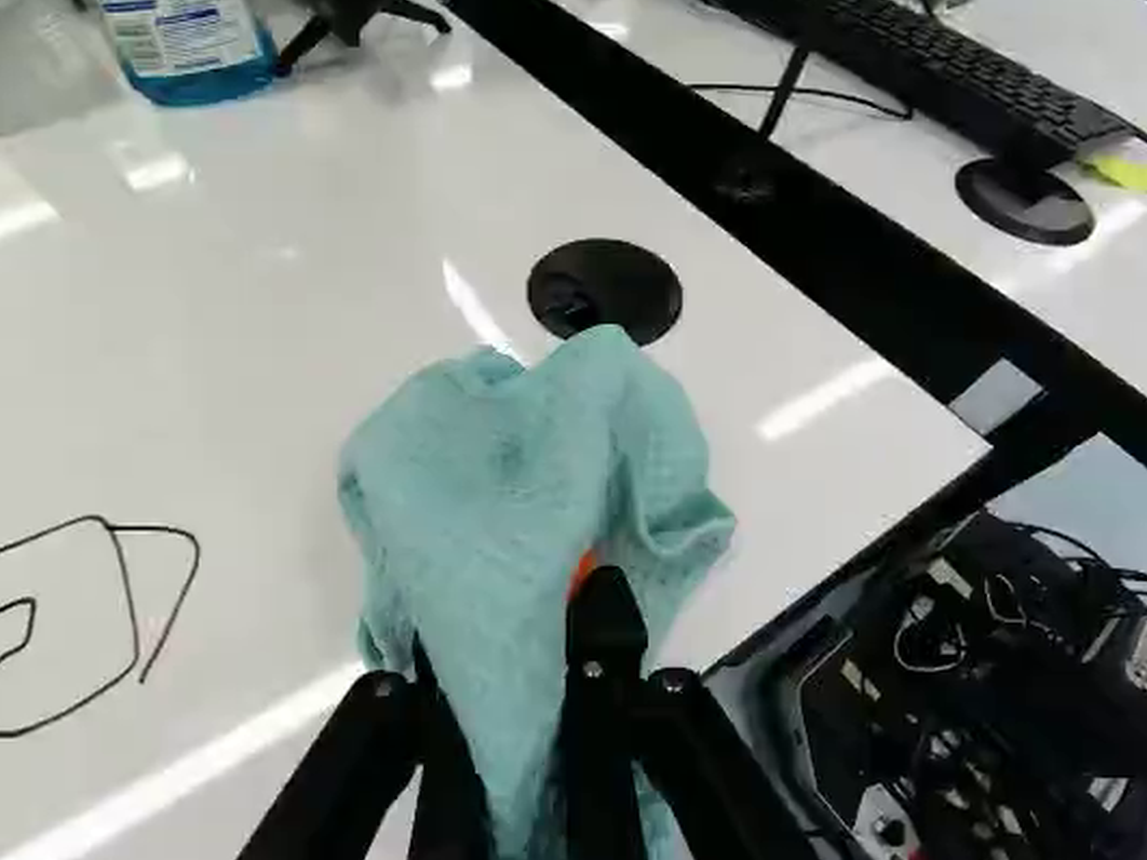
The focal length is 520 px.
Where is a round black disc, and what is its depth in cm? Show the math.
Pixel: (601, 286)
Edges: (527, 282), (682, 298)
Apparent span = √((682 - 527)² + (298 - 282)²) = 156 px
True span ≈ 8.9 cm
Depth = focal length × true span / apparent span = 520 × 8.9 / 156 = 29.7 cm
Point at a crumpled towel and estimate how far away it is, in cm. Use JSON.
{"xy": [510, 478], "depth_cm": 15.1}
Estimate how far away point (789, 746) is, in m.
0.803
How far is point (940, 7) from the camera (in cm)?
44.5
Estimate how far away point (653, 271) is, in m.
0.304
